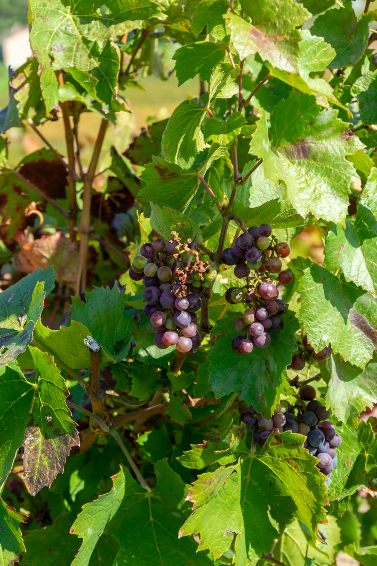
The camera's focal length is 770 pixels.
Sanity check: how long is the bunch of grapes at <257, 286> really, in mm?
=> 106 millimetres
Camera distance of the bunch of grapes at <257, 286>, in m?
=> 0.643 metres
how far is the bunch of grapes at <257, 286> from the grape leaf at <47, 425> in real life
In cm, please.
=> 22.6 centimetres
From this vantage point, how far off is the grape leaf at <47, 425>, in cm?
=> 68.7 centimetres
